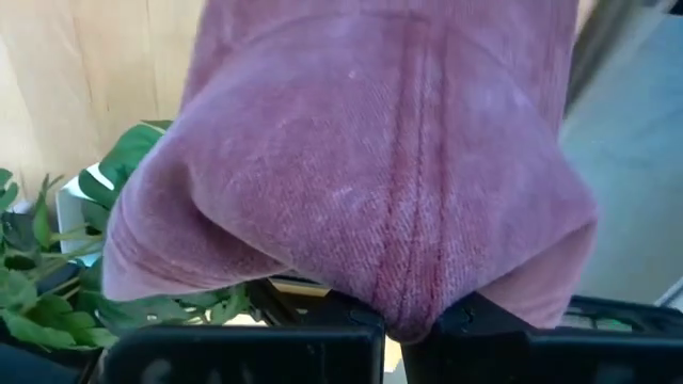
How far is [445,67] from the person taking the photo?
93 millimetres

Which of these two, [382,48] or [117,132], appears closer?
[382,48]

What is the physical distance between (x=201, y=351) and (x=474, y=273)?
0.189 feet

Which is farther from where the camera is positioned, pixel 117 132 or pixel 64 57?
pixel 117 132

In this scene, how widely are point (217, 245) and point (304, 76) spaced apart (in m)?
0.06

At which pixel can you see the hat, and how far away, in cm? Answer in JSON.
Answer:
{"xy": [372, 160], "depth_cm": 8.1}

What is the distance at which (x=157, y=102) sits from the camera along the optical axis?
9.93 inches

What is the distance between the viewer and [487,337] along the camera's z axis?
1.63 inches

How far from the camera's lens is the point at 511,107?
0.305 feet

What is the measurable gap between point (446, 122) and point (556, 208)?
35 millimetres

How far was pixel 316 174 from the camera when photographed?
8.1 cm

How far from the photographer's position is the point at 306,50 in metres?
0.10

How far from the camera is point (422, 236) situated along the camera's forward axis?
73mm

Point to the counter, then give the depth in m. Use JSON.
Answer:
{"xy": [96, 64], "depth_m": 0.235}

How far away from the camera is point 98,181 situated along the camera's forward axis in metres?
0.20

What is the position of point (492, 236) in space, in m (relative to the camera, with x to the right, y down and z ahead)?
(0.033, 0.009, 0.078)

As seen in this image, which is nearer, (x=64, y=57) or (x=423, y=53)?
(x=423, y=53)

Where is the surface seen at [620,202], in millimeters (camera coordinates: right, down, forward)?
(1098, 26, 1359)

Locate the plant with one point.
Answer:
(64,278)

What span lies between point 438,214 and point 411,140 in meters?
0.02
